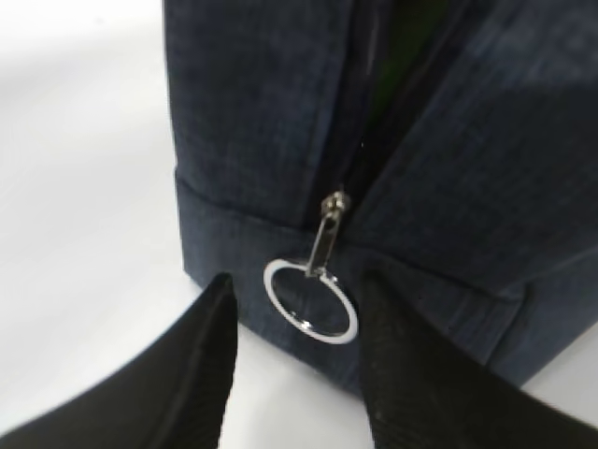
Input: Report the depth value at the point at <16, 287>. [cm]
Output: Looks like 19.2 cm.
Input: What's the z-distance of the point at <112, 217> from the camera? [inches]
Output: I'd estimate 8.6 in.
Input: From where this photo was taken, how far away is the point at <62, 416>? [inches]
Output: 2.5 in or so.
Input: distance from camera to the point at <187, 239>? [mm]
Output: About 149 mm from the camera.
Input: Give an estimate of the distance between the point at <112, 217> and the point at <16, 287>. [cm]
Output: Approximately 4.8 cm.
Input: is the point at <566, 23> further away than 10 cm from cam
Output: nope
